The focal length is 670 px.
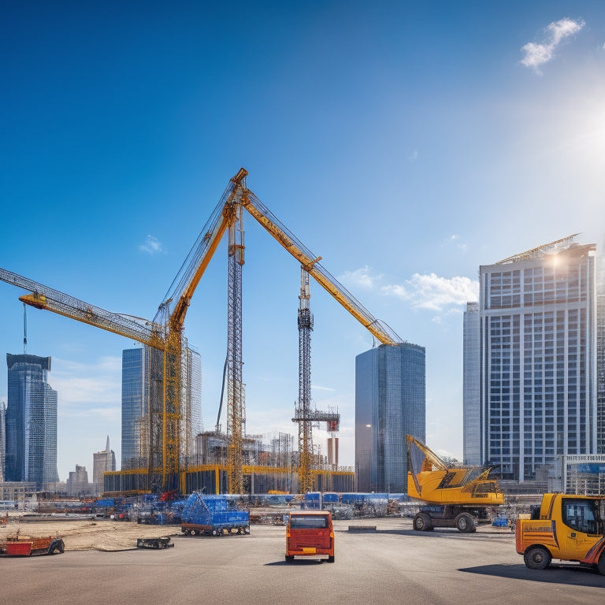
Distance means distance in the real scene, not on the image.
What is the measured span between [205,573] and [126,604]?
622 centimetres

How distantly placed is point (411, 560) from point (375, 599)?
10186 mm

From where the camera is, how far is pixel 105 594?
1919 centimetres

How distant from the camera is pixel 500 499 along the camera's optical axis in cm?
4528

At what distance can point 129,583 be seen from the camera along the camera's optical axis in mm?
21234

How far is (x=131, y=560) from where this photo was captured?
1107 inches

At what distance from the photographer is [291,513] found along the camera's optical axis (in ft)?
89.3

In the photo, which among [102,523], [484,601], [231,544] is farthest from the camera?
[102,523]

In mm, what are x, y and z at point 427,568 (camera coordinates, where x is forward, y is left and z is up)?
(24859, -4643, -9885)

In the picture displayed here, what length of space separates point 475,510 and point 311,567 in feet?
81.0

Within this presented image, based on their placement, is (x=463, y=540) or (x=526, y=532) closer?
(x=526, y=532)

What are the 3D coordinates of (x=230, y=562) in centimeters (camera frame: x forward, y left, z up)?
(2716, 293, -1054)

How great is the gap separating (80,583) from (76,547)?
14.6 meters

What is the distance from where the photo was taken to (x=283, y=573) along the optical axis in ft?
75.9

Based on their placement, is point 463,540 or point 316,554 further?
point 463,540

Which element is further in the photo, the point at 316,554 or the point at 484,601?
the point at 316,554

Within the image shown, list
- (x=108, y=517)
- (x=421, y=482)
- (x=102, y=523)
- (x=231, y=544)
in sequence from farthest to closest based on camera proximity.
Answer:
(x=108, y=517)
(x=102, y=523)
(x=421, y=482)
(x=231, y=544)

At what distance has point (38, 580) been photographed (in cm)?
2231

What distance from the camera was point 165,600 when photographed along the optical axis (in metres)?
18.0

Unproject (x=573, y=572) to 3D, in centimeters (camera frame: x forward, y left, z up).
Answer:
(2325, -941, -938)

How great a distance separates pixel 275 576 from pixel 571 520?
10265 mm

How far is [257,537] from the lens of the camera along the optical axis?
41906 millimetres

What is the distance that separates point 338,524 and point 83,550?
90.9 feet
